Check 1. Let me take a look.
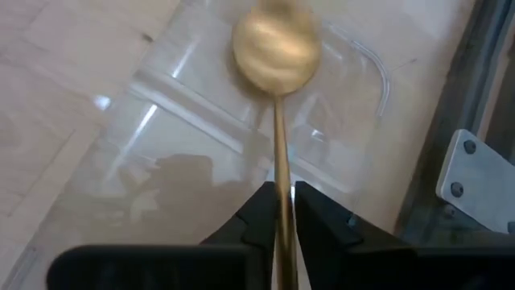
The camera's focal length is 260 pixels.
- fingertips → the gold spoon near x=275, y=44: 8 centimeters.
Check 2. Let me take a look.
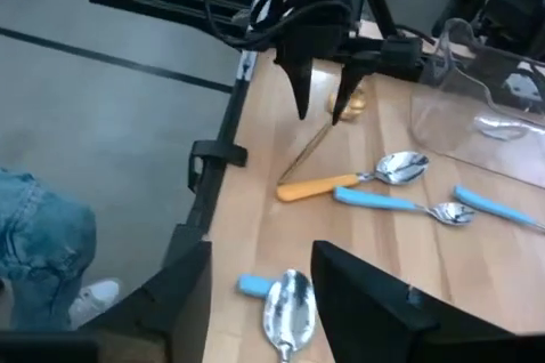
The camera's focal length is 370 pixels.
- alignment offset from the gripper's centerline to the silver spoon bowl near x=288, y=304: Right by 4 centimeters; down by 13 centimeters.
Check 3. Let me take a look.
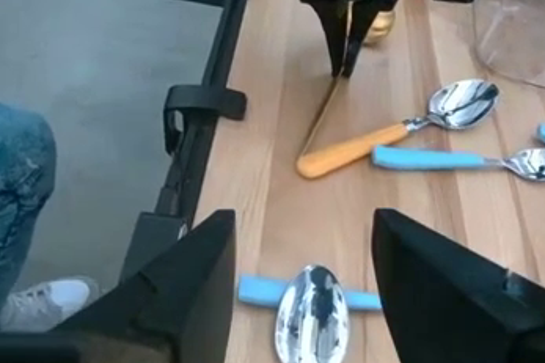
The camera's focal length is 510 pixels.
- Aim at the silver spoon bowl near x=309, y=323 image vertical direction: Down.
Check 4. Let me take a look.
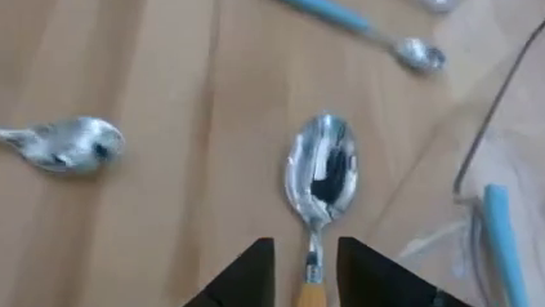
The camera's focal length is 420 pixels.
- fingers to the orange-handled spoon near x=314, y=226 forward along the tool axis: 10 centimeters.
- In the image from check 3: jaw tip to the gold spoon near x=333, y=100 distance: 32 centimeters.
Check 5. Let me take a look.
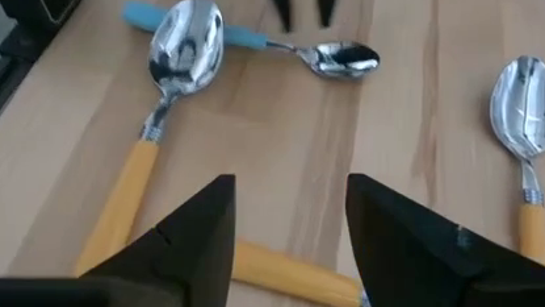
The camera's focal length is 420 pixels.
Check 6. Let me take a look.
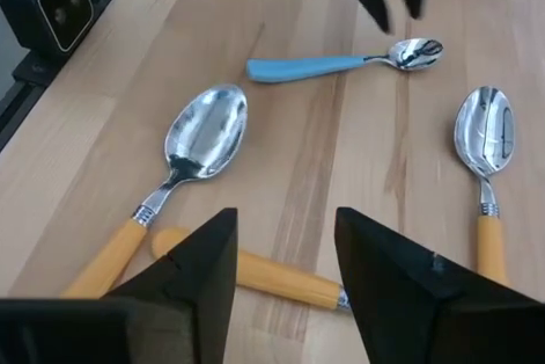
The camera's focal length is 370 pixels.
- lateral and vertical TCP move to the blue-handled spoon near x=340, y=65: Right by 5 centimeters; up by 2 centimeters.
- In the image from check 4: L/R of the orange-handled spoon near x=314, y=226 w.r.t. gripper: Right.
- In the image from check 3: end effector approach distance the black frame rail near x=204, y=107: 27 centimeters.
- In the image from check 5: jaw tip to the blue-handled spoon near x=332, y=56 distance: 16 centimeters.
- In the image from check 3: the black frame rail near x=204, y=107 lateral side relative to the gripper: Left.
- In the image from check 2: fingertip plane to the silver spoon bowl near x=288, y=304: 14 centimeters.
